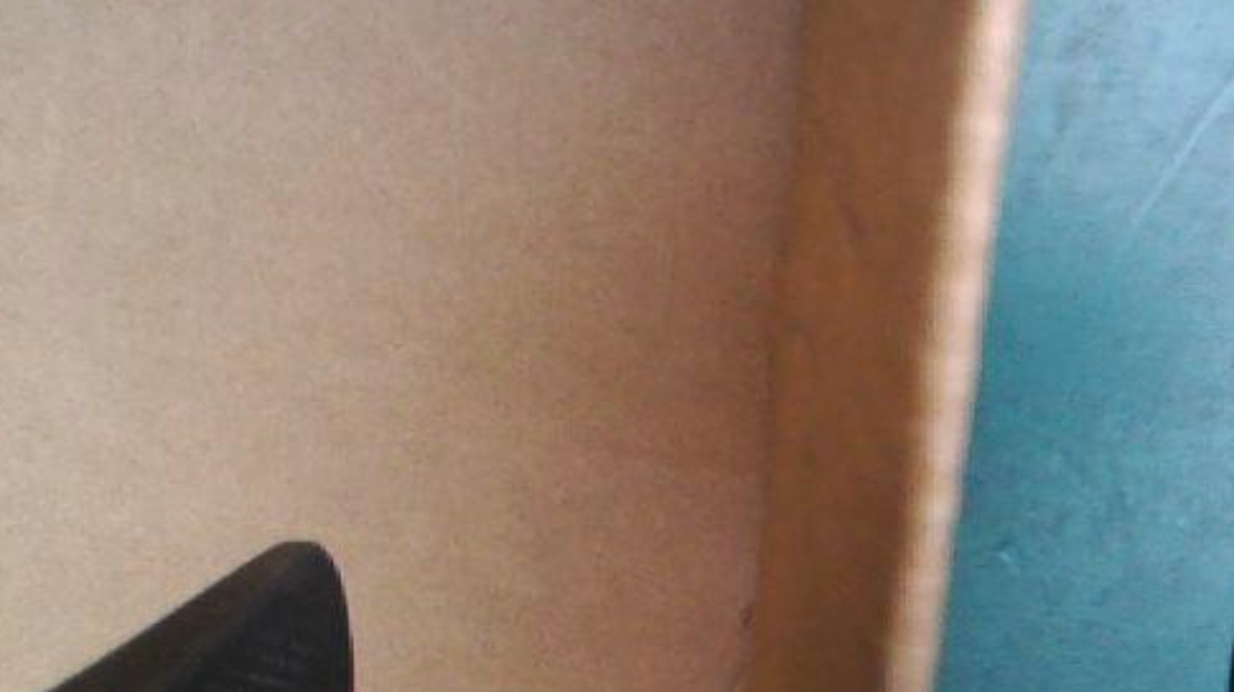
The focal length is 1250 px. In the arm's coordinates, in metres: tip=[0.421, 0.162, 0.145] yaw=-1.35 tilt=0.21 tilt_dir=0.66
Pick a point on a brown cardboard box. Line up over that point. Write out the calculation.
Brown cardboard box: at (484, 146)
Spot straight below the gripper: (821, 451)
Offset right in the picture ≈ -0.048 m
Offset up in the picture ≈ 0.043 m
Picture right, in the arm's axes = (cos(yaw), sin(yaw)) = (cos(-1.35), sin(-1.35)) = (0.219, -0.976)
Picture up, in the arm's axes = (-sin(yaw), cos(yaw)) = (0.976, 0.219)
Move = offset right × picture right + offset up × picture up = -0.048 × (0.219, -0.976) + 0.043 × (0.976, 0.219) = (0.031, 0.056) m
Target = tip + move = (0.421, 0.162) + (0.031, 0.056) = (0.452, 0.218) m
Length of the move = √(0.031² + 0.056²) = 0.064 m
Lined up to begin with (within 0.02 m)? 0.064 ≥ 0.02, so no
